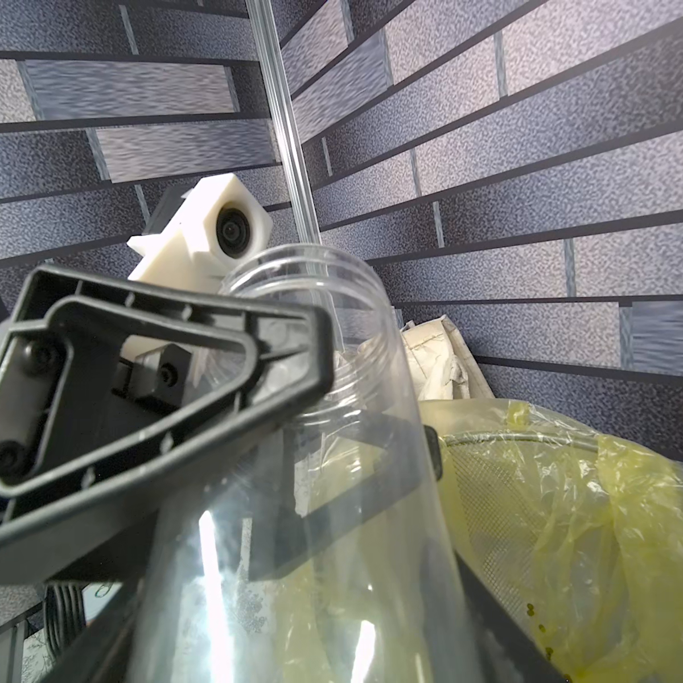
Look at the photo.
The gripper's vertical error to the yellow bag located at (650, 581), expressed in its own frame, is 140 mm down.
Along the gripper's pointing direction, the yellow bag lies ahead of the fingertips by 89 mm.
The lateral correction needed for the yellow bag is to the right.
